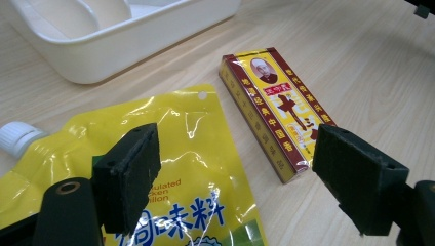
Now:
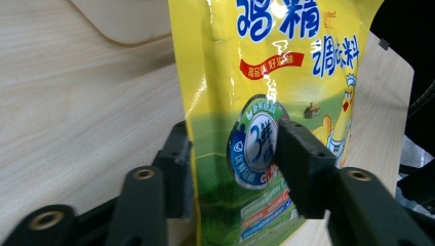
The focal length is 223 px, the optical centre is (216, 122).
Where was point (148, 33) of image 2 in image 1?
[109, 69]
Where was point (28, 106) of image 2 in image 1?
out of view
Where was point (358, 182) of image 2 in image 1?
on the gripper
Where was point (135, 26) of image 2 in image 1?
[92, 66]
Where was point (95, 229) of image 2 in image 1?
on the gripper
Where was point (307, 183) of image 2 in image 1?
on the gripper
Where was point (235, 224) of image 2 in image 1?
out of view
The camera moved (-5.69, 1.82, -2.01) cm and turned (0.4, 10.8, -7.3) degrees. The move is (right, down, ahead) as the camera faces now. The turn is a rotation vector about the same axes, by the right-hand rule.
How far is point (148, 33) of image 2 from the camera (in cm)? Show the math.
Same point in image 1: (109, 69)
Lens distortion: small
Without the rotation = (109, 69) rotated by (-0.4, -10.8, 7.3) degrees = (61, 47)
Parallax in x = 61 - 148 = -87 px
Pixels from centre = 61 - 216 = -155 px
Depth = (focal length * move right - pixels from centre * move ahead) / parallax = (223 * (-5.69) - (-155) * (-2.01)) / (-87) = (-1268.87 - 311.55) / (-87) = -1580.42 / (-87) = 18.2 cm
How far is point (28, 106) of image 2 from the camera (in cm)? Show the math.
Same point in image 1: out of view, so can't triangulate
Depth ~ 13.1 cm
